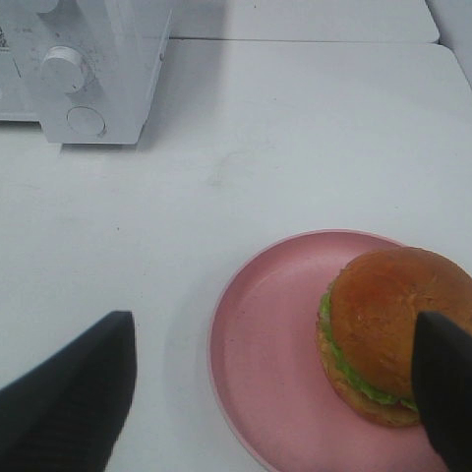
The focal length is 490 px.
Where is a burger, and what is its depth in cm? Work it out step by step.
Pixel: (371, 305)
Edges: (334, 389), (461, 268)
Size in the image = √((461 - 334)² + (389 - 268)²) = 175 px
True size ≈ 11.9 cm
Depth = focal length × true size / size in the image = 490 × 11.9 / 175 = 33.3 cm
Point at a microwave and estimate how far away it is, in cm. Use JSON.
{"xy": [72, 66], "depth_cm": 42.9}
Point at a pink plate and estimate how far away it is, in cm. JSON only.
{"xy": [281, 407], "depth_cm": 34.8}
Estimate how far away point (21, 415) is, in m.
0.07
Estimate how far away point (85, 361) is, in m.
0.09
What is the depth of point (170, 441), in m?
0.34
